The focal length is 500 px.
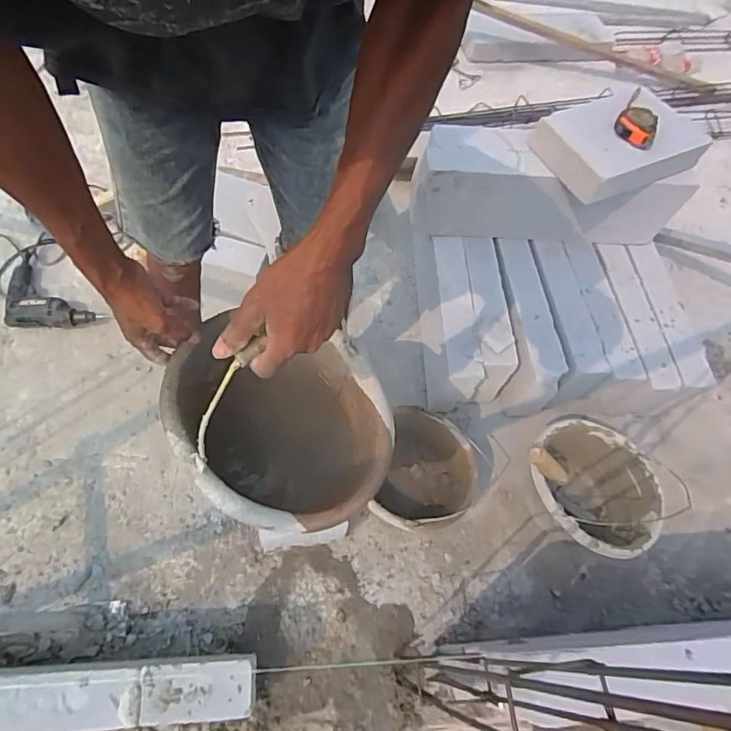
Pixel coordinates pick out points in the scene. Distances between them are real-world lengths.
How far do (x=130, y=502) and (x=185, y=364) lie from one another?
604mm

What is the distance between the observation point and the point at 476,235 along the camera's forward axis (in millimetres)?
1242

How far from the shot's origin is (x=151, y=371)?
3.951 ft

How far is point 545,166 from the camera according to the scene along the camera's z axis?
1088 millimetres

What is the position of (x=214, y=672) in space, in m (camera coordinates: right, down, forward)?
(-0.240, 0.479, 0.808)

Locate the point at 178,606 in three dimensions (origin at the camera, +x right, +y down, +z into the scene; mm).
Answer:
(-376, 476, 1010)

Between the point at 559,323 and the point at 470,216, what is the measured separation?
330 millimetres

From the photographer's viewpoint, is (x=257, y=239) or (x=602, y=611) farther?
(x=257, y=239)

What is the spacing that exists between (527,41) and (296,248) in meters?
2.181

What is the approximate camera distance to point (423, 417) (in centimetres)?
109.4

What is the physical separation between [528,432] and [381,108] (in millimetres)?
1018

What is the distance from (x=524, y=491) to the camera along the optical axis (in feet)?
3.936

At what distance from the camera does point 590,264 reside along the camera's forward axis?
4.157 feet

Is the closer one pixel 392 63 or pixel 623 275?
pixel 392 63

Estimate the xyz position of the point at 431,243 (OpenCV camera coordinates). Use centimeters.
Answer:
(16.6, -31.5, 126.9)

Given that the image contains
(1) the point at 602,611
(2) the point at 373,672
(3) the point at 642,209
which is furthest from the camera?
(3) the point at 642,209

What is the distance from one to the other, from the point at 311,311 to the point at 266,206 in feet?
3.256

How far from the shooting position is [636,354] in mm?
1154

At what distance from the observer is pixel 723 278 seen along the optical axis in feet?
5.319

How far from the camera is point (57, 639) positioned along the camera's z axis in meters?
0.953

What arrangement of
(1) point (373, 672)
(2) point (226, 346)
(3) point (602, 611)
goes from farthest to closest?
(3) point (602, 611), (1) point (373, 672), (2) point (226, 346)

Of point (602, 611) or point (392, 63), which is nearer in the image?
point (392, 63)

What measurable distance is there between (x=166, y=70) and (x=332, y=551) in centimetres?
92.8
